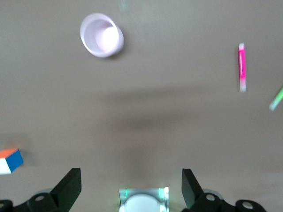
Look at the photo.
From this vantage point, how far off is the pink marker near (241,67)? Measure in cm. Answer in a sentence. The estimated depth of the pink marker near (241,67) from the camera is 50.1 cm.
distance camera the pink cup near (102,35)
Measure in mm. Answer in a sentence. The distance from the camera to the pink cup near (102,35) is 485 mm.
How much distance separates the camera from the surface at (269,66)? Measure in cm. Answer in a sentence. The surface at (269,66) lies at roughly 50.0 cm from the camera.
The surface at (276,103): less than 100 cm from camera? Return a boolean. true
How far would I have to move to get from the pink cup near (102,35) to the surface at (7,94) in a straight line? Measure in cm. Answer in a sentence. The actual distance between the pink cup near (102,35) and the surface at (7,94) is close to 37.2 cm.
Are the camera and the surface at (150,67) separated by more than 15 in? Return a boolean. true
